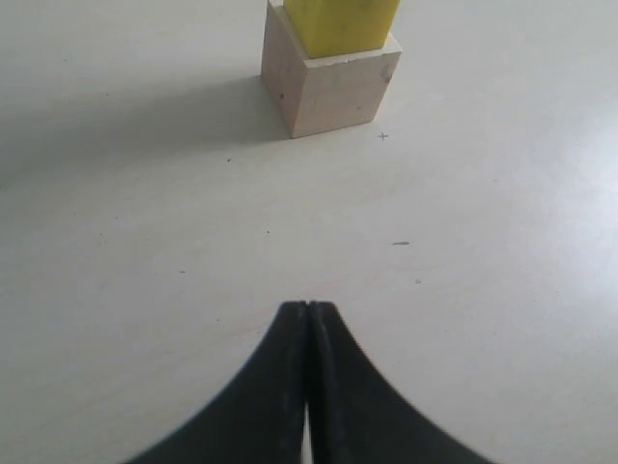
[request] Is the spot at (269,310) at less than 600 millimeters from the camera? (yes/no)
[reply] yes
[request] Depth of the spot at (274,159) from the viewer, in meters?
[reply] 0.386 meters
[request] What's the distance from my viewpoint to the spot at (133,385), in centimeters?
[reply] 28.5 centimeters
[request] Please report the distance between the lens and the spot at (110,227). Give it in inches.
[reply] 13.1 inches
